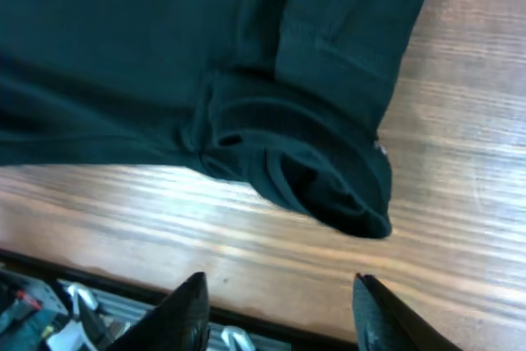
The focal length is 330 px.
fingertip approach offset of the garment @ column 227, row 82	9.9 centimeters
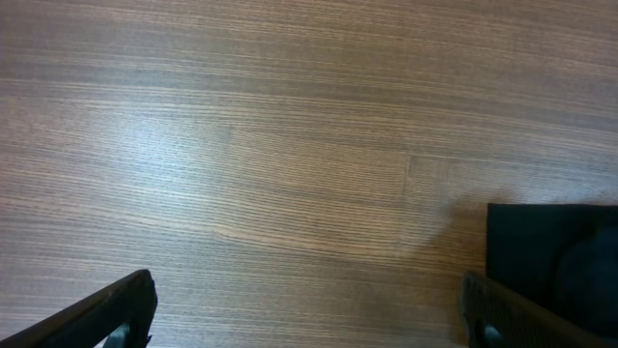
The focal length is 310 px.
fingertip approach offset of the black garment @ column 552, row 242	15.0 centimeters
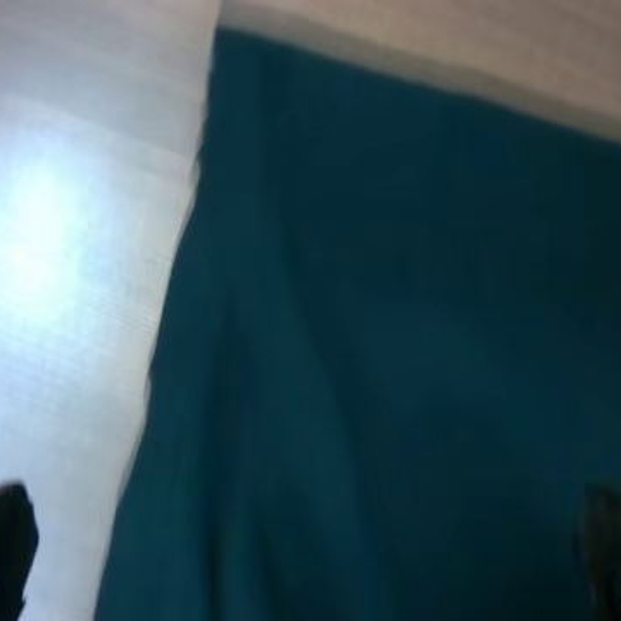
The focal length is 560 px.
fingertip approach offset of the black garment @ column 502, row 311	20.1 centimeters
